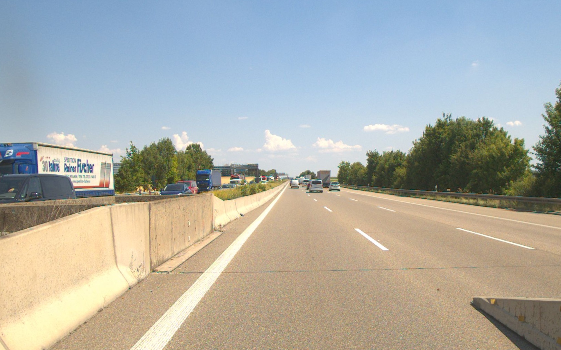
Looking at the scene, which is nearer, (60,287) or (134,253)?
(60,287)

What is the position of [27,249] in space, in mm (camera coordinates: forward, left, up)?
(5154, 2297, -640)

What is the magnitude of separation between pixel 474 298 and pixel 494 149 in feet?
142

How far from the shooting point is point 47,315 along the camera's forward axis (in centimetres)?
536

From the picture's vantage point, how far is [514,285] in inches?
329

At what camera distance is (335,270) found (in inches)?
394

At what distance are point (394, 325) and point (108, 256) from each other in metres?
3.94

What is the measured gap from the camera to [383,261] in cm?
1100

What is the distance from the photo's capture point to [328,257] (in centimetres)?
1172

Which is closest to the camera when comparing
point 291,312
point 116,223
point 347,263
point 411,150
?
point 291,312

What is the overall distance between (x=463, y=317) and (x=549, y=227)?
15.1 m

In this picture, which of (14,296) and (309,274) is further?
(309,274)

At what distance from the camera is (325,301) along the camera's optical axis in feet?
23.9

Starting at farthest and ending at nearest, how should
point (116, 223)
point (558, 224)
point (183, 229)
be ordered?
point (558, 224) > point (183, 229) > point (116, 223)

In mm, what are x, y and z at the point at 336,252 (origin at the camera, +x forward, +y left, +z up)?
(12620, -1264, -1677)

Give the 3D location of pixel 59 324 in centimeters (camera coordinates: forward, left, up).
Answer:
(550, 214, -139)

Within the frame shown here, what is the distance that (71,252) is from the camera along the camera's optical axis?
625 centimetres

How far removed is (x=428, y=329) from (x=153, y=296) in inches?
145

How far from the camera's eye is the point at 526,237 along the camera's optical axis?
53.1 ft

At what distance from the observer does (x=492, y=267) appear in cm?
1032

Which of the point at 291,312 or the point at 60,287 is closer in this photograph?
the point at 60,287

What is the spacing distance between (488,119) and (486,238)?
41648 millimetres

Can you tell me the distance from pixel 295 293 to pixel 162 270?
288 cm
